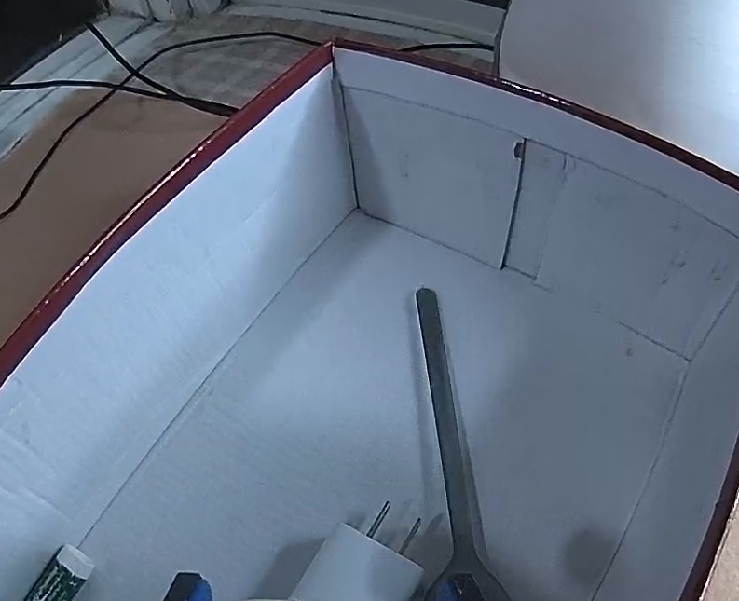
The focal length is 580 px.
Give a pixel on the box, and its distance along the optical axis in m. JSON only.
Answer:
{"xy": [171, 313], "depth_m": 0.209}

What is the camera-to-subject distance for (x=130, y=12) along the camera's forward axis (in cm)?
49.7

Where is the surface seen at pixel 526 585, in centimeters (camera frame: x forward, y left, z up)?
(18.7, -6.0, -10.1)

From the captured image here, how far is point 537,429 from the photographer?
0.225 meters

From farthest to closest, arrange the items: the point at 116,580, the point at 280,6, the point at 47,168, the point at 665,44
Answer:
1. the point at 280,6
2. the point at 47,168
3. the point at 665,44
4. the point at 116,580

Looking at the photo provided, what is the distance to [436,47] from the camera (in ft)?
1.393

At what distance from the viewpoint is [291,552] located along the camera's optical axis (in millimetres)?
199

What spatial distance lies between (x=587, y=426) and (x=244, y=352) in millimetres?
153

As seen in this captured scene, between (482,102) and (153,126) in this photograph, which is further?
(153,126)

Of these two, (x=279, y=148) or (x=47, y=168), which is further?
(x=47, y=168)

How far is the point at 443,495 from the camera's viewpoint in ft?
0.689

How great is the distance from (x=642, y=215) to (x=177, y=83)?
0.365 m

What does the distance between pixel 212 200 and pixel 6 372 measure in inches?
3.71

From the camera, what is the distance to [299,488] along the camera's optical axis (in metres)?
0.215

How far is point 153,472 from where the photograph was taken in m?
0.221

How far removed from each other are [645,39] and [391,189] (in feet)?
0.498

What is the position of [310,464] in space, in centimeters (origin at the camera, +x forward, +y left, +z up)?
(22.1, 2.3, -6.5)

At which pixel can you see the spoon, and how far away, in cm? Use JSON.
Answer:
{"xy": [445, 427], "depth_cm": 22.7}

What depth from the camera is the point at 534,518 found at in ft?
0.663
